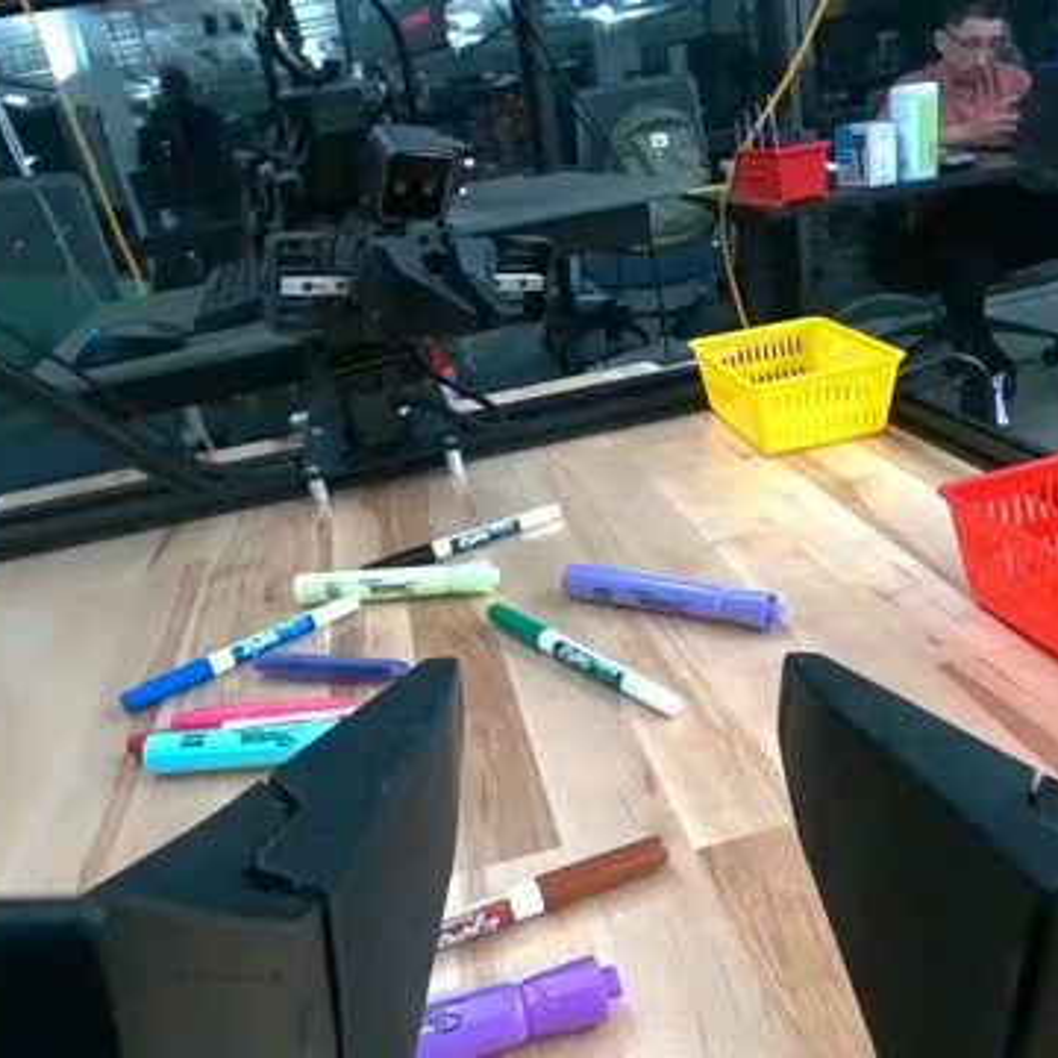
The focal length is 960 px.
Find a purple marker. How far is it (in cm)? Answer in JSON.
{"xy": [612, 586], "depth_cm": 50.5}
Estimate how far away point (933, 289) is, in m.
2.732
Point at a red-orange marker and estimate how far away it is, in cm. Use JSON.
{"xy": [603, 871], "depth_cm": 33.0}
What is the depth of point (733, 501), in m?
0.611
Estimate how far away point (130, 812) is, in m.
0.412
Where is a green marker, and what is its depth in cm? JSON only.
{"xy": [518, 627], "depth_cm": 49.1}
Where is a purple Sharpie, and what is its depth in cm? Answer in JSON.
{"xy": [292, 665], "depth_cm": 49.3}
